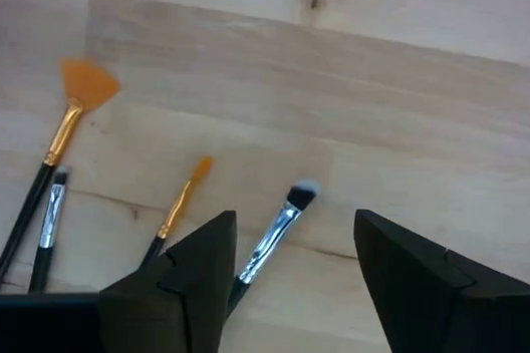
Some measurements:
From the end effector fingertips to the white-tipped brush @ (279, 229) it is 1.5in.
